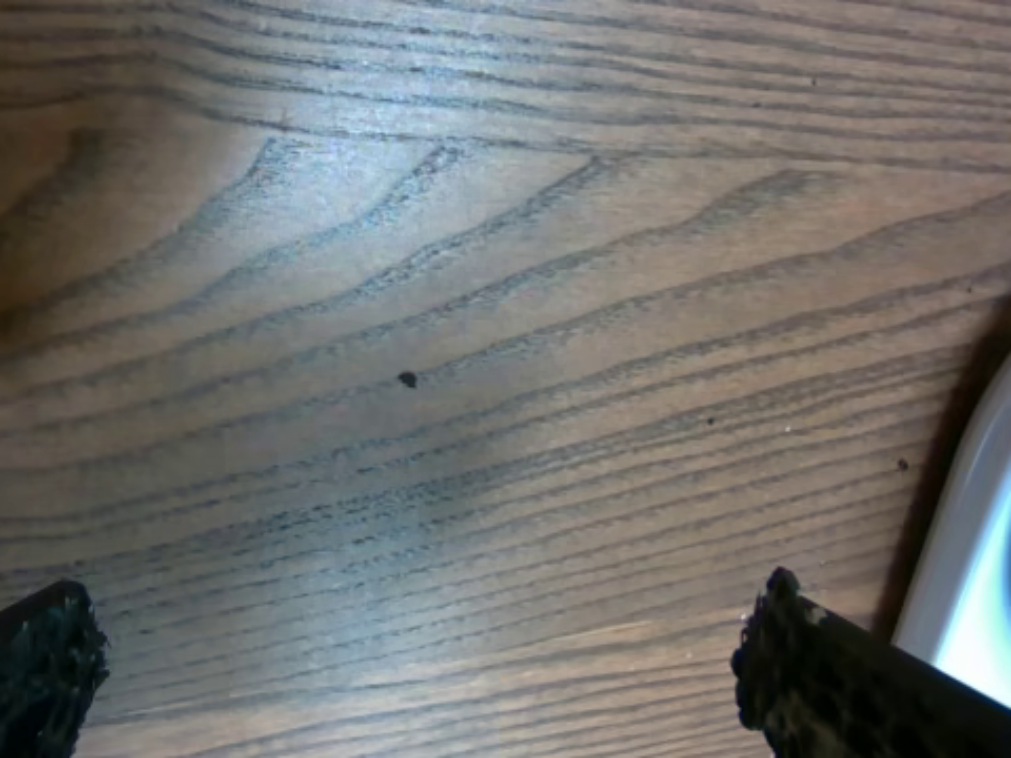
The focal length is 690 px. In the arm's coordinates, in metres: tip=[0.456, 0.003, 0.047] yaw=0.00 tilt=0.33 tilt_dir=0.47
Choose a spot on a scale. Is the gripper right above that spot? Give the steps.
Scale: at (1005, 603)
Going straight down, the gripper lands at: (355, 465)
Error right in the picture ≈ 0.184 m
Error up in the picture ≈ -0.056 m
Picture right, in the arm's axes = (cos(yaw), sin(yaw)) = (cos(0.00), sin(0.00)) = (1.000, 0.000)
Picture up, in the arm's axes = (-sin(yaw), cos(yaw)) = (0.000, 1.000)
Move = error right * picture right + error up * picture up = 0.184 * (1.000, 0.000) + (-0.056) * (0.000, 1.000) = (0.184, -0.056) m
Target = tip + move = (0.456, 0.003) + (0.184, -0.056) = (0.640, -0.053) m
Distance to move = sqrt(0.184^2 + (-0.056)^2) = 0.192 m
Lined up (within 0.02 m)? 0.192 >= 0.02, so no
